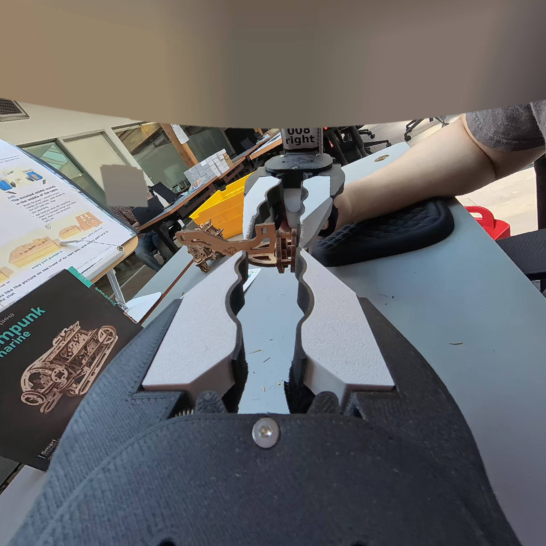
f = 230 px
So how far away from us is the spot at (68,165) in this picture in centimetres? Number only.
399.4
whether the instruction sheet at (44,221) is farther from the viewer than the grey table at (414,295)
Yes
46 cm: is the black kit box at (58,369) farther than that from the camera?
No
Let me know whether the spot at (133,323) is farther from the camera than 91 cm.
No
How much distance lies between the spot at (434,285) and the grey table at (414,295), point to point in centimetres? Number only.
2.1
